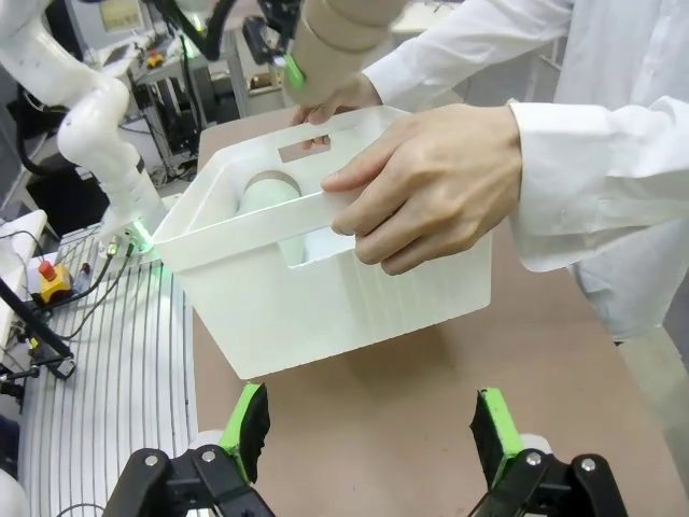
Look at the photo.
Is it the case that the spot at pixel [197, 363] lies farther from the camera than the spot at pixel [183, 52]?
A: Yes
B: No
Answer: B: No
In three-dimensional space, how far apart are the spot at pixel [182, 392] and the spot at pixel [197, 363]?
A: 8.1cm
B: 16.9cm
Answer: B: 16.9cm
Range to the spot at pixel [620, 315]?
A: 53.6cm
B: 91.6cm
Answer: A: 53.6cm
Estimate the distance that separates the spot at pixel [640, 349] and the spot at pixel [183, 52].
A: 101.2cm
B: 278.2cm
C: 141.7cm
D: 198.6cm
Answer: B: 278.2cm
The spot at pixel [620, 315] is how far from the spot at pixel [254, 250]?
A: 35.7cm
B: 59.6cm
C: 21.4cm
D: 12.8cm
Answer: B: 59.6cm
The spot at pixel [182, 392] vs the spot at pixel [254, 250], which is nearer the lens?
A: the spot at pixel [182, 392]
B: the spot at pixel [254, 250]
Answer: B: the spot at pixel [254, 250]
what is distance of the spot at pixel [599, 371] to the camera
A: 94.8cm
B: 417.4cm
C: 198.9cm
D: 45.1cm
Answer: D: 45.1cm
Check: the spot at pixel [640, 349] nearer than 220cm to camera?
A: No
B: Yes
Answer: B: Yes
